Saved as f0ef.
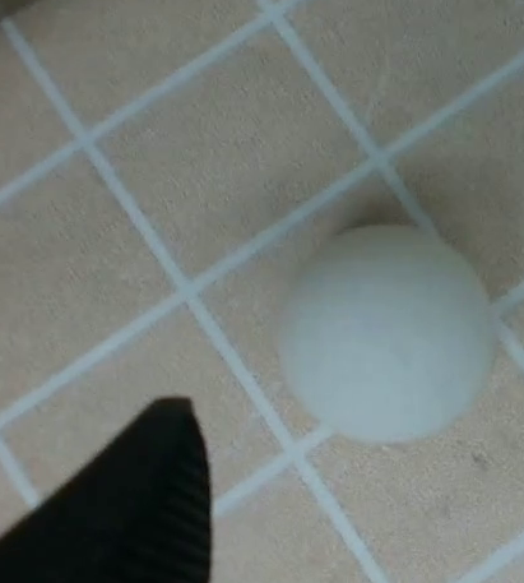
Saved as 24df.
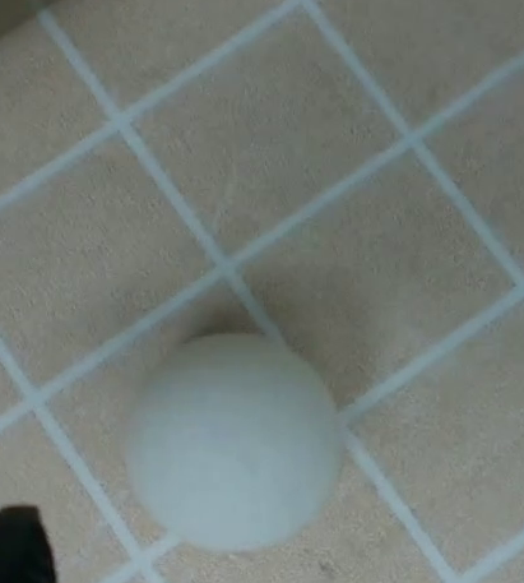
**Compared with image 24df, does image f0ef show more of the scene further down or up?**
down

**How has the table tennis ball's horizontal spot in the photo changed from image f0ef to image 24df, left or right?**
left

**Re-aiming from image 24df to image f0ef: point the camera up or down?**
down

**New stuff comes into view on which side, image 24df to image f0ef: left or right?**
left

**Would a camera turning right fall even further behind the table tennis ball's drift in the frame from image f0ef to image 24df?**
yes

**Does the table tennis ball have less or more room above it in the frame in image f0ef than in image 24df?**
less

